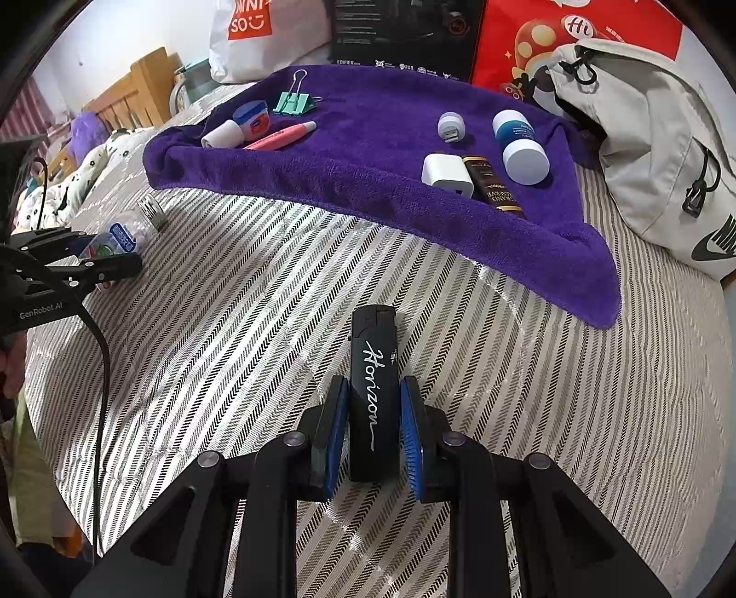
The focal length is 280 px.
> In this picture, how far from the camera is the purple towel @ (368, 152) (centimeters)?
19.5 centimeters.
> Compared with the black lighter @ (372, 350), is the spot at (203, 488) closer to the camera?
Yes.
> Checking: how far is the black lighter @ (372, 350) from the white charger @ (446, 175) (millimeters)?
106 millimeters.
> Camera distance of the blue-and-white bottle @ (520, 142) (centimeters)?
15.8 centimeters.
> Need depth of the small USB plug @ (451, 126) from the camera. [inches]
7.4 inches.
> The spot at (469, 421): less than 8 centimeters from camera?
No.
